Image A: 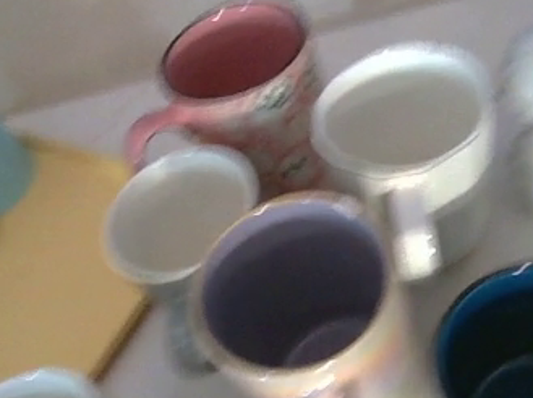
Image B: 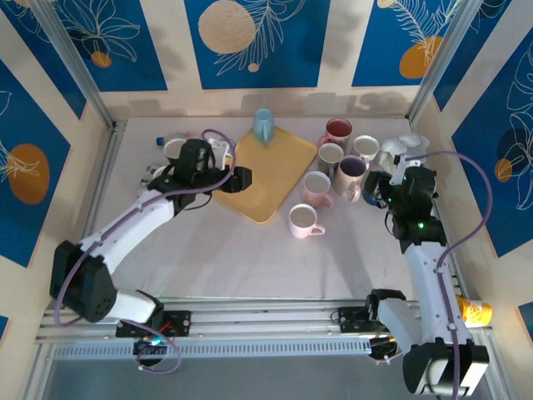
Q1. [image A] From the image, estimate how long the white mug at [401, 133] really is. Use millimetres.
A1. 116 millimetres

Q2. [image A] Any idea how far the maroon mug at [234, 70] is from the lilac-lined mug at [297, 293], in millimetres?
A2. 147 millimetres

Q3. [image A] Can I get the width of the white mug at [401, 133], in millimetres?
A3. 72 millimetres

